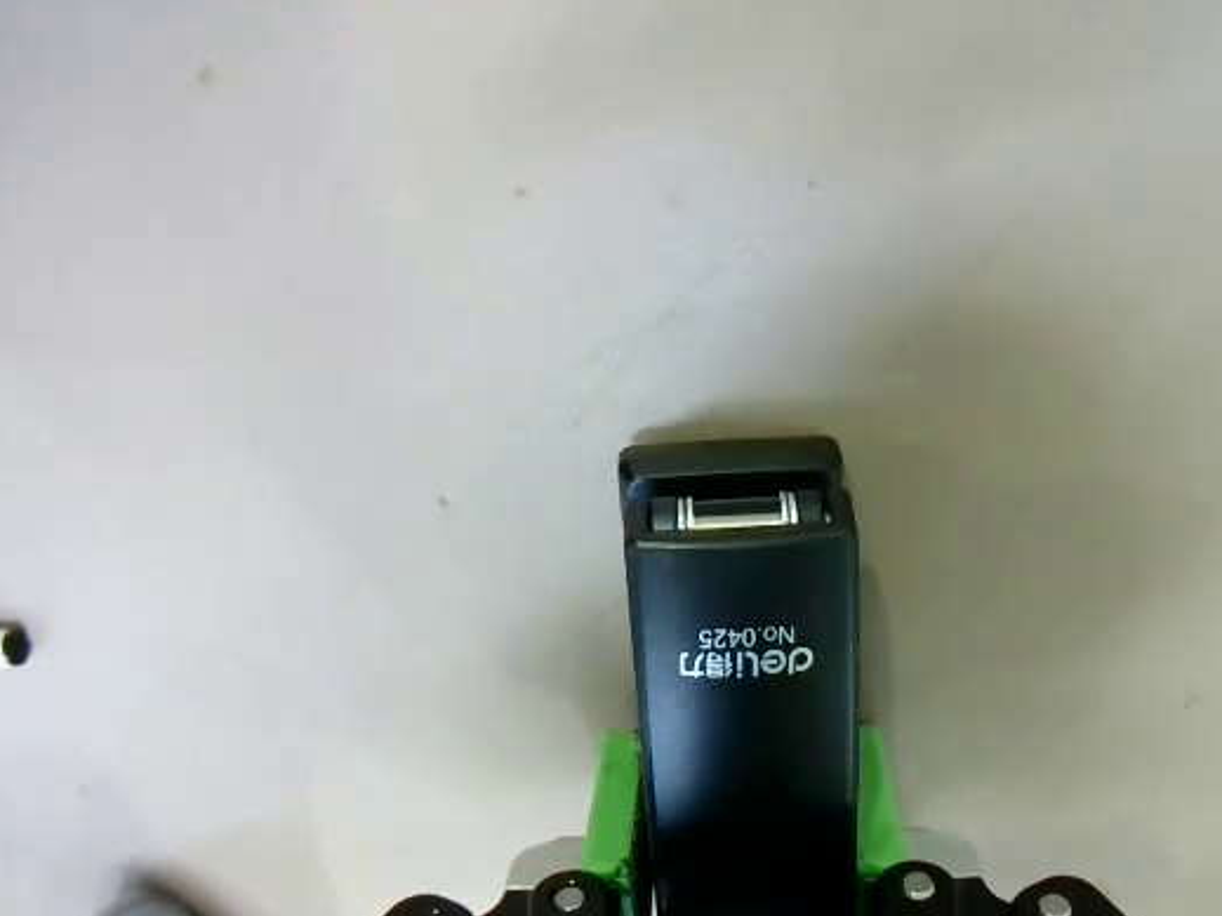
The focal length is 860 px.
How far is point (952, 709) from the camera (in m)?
0.146
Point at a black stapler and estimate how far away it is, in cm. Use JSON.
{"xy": [742, 747], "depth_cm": 10.5}
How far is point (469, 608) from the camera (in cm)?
15.0
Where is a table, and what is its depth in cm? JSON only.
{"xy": [297, 274], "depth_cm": 12.5}
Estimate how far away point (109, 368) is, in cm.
13.7
